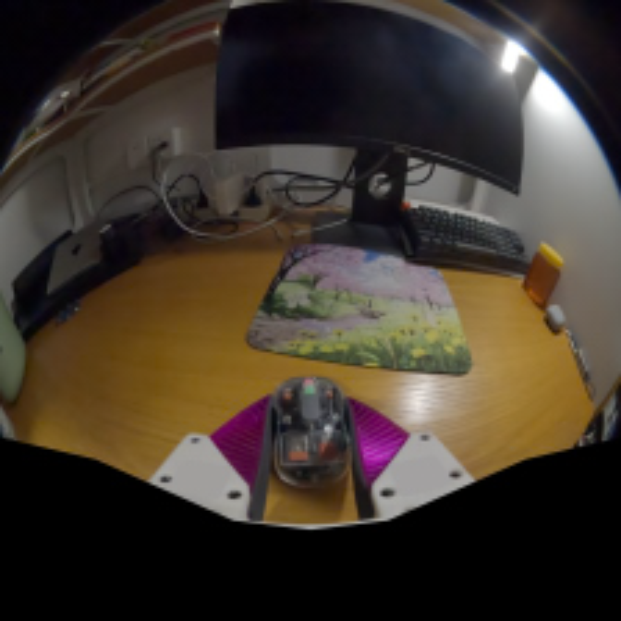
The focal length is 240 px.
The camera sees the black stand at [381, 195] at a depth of forty-three centimetres.
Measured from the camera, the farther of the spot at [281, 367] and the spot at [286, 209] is the spot at [286, 209].
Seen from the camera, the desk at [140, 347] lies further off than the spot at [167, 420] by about six centimetres.
